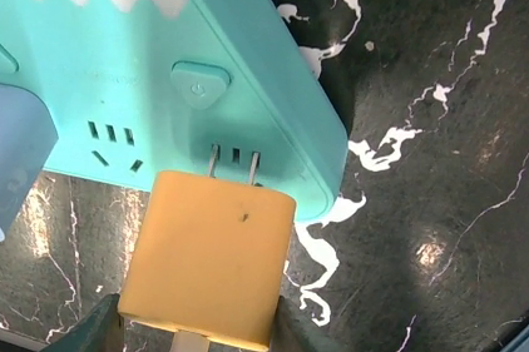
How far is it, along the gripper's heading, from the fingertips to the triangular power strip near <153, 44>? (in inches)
1.5
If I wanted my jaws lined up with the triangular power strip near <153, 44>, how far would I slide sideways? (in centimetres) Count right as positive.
-1.1
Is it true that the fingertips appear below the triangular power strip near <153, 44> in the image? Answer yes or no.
Yes
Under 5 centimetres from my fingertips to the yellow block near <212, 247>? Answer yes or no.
Yes
